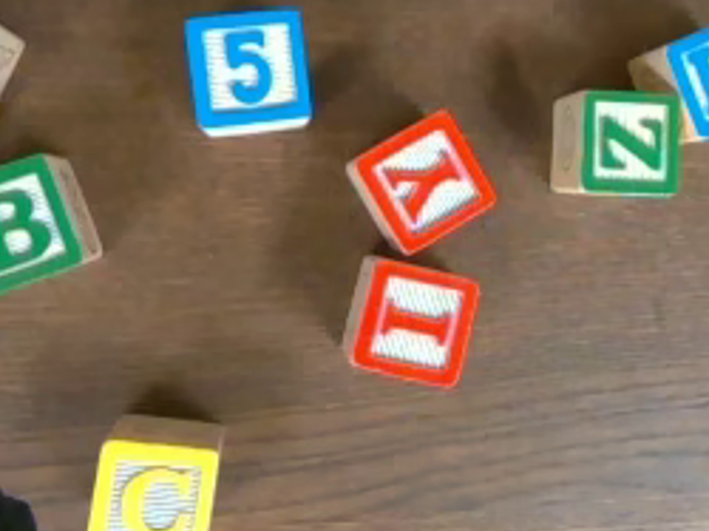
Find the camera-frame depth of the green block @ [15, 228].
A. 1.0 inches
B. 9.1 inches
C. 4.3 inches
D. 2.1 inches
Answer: B
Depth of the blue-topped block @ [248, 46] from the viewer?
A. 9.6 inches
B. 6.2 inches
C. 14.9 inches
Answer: A
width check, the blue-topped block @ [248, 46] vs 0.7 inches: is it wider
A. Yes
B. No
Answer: A
